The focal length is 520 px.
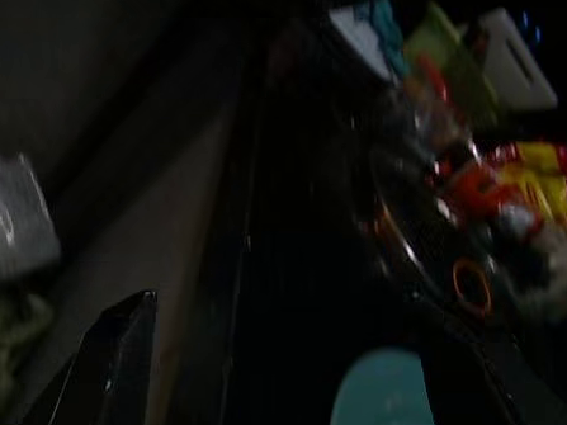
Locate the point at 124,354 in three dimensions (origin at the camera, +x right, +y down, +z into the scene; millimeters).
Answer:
(-27, 24, 84)

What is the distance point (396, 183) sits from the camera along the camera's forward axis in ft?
1.636

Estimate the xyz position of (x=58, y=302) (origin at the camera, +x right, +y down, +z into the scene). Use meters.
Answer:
(-0.314, 0.126, 0.688)

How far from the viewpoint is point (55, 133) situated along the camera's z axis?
771 millimetres

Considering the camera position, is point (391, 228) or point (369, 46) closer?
point (391, 228)

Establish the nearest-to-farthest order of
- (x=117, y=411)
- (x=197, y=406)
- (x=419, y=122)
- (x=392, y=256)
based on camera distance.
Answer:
(x=117, y=411)
(x=197, y=406)
(x=392, y=256)
(x=419, y=122)

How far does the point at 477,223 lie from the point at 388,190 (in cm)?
12.7

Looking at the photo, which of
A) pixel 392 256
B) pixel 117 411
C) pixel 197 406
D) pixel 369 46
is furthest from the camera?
pixel 369 46

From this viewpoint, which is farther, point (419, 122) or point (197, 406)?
point (419, 122)

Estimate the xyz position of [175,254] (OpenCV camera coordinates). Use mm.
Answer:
(-96, 37, 449)

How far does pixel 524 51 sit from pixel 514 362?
849mm

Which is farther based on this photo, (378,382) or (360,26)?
(360,26)

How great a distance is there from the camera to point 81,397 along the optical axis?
74mm

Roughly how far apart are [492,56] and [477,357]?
86.1cm

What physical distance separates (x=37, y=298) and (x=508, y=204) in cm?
61.4

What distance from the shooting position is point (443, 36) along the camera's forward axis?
87.3cm

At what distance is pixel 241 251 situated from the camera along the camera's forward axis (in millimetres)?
283

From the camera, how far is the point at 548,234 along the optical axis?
554 mm

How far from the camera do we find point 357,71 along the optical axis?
719 mm

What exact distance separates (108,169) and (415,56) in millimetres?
542

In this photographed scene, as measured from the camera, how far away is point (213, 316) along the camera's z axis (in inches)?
10.35

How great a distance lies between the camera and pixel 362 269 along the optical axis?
37.6cm

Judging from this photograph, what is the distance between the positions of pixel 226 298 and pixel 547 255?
0.410 metres
